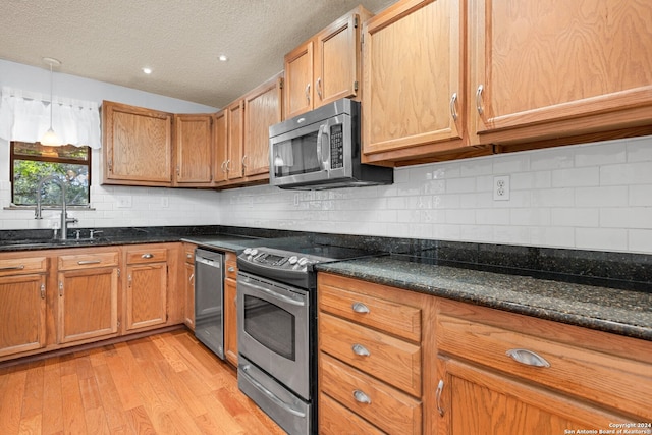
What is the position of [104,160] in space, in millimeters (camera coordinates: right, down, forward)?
(-2105, -542, 3180)

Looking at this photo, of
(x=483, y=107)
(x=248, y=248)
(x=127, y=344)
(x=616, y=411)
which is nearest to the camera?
(x=616, y=411)

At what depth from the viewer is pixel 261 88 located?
274 centimetres

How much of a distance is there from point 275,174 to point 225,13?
1.08 meters

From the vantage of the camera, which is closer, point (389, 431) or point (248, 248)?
point (389, 431)

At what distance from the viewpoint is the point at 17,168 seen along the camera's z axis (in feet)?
9.86

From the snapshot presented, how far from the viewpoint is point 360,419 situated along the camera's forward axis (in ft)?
4.85

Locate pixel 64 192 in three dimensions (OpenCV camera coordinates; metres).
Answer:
(-2.36, -0.23, 3.03)

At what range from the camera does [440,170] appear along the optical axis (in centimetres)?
187

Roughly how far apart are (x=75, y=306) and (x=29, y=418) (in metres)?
1.04

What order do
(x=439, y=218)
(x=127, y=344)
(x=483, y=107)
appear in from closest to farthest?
(x=483, y=107)
(x=439, y=218)
(x=127, y=344)

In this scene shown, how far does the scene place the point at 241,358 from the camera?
2.21 metres

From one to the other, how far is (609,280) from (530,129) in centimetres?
65

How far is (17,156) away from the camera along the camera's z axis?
118 inches

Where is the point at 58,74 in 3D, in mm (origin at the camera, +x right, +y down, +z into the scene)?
(-2497, -1331, 3125)

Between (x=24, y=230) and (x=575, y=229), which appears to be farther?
(x=24, y=230)

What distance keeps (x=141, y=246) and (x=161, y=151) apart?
101 centimetres

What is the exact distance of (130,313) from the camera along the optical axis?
3025 millimetres

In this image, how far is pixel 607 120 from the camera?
1.07 meters

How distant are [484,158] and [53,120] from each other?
3.65 metres

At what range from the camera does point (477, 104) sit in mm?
1341

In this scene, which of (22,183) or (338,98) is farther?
(22,183)

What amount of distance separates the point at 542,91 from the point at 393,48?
764 mm
